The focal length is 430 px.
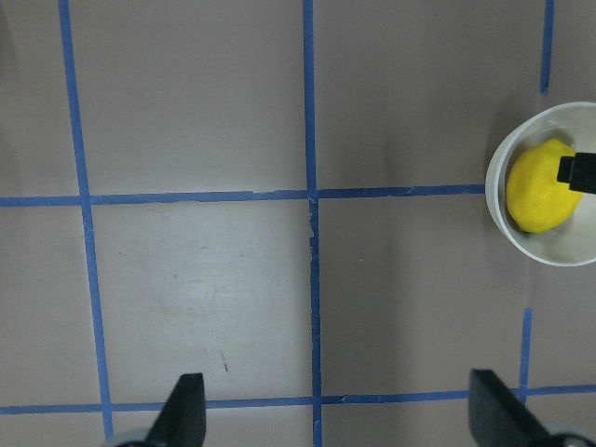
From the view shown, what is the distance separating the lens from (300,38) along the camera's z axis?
17.02 inches

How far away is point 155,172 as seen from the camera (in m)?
0.451

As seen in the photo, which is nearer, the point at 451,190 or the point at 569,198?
the point at 569,198

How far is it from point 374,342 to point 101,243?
0.318m

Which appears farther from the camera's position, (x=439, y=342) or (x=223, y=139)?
(x=439, y=342)

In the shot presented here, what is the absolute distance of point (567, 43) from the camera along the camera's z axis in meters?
0.440

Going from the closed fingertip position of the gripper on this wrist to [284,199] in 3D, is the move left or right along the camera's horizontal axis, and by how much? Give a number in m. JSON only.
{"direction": "left", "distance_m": 0.029}

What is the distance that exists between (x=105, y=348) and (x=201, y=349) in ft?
0.349

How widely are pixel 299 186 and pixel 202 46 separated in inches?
6.72

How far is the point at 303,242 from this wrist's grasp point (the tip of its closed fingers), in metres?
0.310

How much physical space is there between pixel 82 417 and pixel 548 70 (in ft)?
2.087

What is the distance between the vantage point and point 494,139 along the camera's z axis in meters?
0.455

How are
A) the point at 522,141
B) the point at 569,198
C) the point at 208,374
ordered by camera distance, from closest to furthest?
the point at 569,198 < the point at 522,141 < the point at 208,374

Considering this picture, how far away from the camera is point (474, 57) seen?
1.443 feet

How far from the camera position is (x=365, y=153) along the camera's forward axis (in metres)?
0.453

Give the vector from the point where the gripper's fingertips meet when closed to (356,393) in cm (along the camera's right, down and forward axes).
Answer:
(5.2, 13.7, 33.8)

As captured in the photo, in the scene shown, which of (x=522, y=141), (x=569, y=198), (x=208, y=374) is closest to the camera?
(x=569, y=198)

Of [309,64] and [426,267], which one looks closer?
[309,64]

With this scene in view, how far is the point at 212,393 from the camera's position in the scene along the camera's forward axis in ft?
1.620

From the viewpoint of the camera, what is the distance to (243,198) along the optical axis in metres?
0.458

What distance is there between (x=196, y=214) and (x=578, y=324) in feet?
1.467

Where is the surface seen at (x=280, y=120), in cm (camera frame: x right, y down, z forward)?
(-2.0, -10.8, 44.5)

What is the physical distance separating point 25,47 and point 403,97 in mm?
383

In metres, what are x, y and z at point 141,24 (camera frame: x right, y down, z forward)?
(-0.158, -0.199, 0.427)

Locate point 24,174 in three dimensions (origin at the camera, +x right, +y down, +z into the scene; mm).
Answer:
(-287, -53, 448)

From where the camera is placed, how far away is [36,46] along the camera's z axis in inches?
16.83

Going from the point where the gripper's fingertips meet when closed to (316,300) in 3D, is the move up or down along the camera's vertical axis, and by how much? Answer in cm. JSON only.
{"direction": "down", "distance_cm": 2.6}
